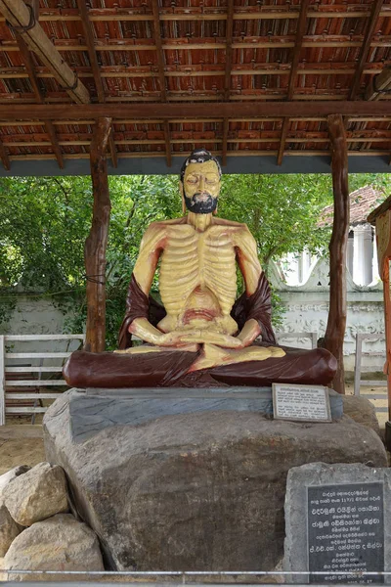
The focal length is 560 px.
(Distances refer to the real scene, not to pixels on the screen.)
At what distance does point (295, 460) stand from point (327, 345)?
289 centimetres

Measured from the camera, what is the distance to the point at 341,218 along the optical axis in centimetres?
563

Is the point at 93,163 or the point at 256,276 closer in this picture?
the point at 256,276

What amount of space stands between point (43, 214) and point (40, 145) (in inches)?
76.4

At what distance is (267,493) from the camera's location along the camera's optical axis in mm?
2750

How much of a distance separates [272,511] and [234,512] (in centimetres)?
19

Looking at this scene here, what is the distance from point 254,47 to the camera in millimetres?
5219

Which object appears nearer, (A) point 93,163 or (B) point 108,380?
(B) point 108,380

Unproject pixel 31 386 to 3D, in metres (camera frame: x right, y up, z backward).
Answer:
(-1.93, -1.10, -6.55)

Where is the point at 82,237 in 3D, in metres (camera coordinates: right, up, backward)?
(-1.64, 0.81, -8.05)

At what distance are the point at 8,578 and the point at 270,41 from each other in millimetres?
4752

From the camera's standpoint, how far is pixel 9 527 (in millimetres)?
3000

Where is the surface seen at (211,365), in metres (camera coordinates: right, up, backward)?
(0.10, -0.45, -3.47)

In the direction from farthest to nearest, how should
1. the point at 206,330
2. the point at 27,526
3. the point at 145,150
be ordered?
the point at 145,150 → the point at 206,330 → the point at 27,526

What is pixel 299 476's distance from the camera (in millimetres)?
2479

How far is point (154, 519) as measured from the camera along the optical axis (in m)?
2.65

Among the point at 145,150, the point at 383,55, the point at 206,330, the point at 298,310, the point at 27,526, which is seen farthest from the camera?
the point at 298,310

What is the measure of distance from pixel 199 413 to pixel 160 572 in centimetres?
155

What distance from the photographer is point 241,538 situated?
8.87 ft

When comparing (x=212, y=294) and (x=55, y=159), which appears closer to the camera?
(x=212, y=294)

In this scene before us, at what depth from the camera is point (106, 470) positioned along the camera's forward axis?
2.74m

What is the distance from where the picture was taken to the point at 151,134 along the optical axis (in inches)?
240

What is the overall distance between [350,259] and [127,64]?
9.08m
